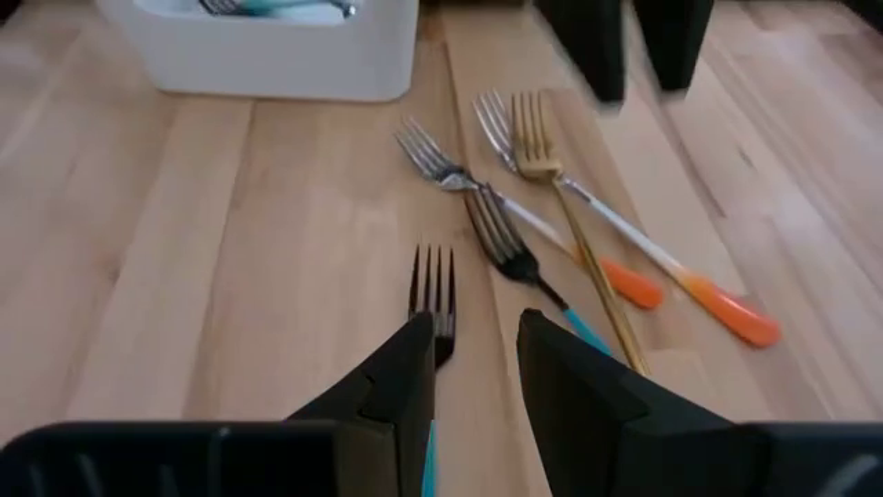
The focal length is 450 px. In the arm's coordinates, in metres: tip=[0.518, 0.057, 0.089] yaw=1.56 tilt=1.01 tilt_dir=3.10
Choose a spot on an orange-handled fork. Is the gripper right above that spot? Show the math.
Orange-handled fork: at (752, 326)
Where the gripper would land: (454, 437)
Gap right in the picture ≈ 0.147 m
Gap up in the picture ≈ 0.052 m
Picture right, in the arm's axes = (cos(yaw), sin(yaw)) = (cos(1.56), sin(1.56)) = (0.011, 1.000)
Picture up, in the arm's axes = (-sin(yaw), cos(yaw)) = (-1.000, 0.011)
Move = gap right × picture right + gap up × picture up = 0.147 × (0.011, 1.000) + 0.052 × (-1.000, 0.011) = (-0.050, 0.148) m
New position = tip + move = (0.518, 0.057) + (-0.050, 0.148) = (0.468, 0.205) m
Distance to move = √((-0.050)² + 0.148²) = 0.156 m
Lined up (within 0.02 m)? 0.156 ≥ 0.02, so no
